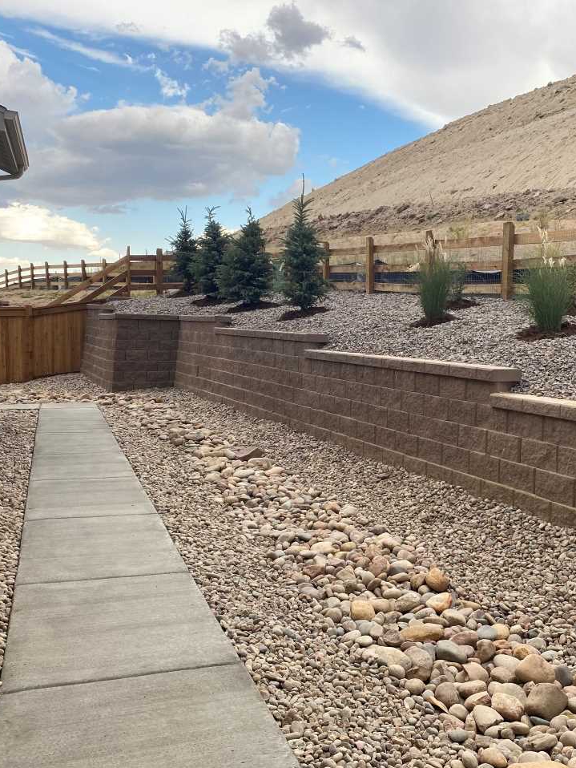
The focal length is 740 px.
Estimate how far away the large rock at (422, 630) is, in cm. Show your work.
Endpoints: (399, 632), (444, 631)
Physical span ≈ 24.3 cm
Span in the image = sqrt((444 - 399)^2 + (632 - 631)^2) = 45 px
Distance = focal length * physical span / span in the image = 740 * 24.3 / 45 = 399.6 cm
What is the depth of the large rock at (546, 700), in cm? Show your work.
Endpoints: (525, 702), (568, 702)
Physical span ≈ 18.9 cm
Span in the image = 568 - 525 = 43 px
Distance = focal length * physical span / span in the image = 740 * 18.9 / 43 = 325.3 cm
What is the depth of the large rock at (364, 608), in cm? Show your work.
Endpoints: (350, 610), (375, 610)
Physical span ≈ 14.7 cm
Span in the image = 375 - 350 = 25 px
Distance = focal length * physical span / span in the image = 740 * 14.7 / 25 = 435.1 cm
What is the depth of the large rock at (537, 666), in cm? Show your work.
Endpoints: (515, 671), (555, 671)
Physical span ≈ 19.5 cm
Span in the image = 555 - 515 = 40 px
Distance = focal length * physical span / span in the image = 740 * 19.5 / 40 = 360.8 cm
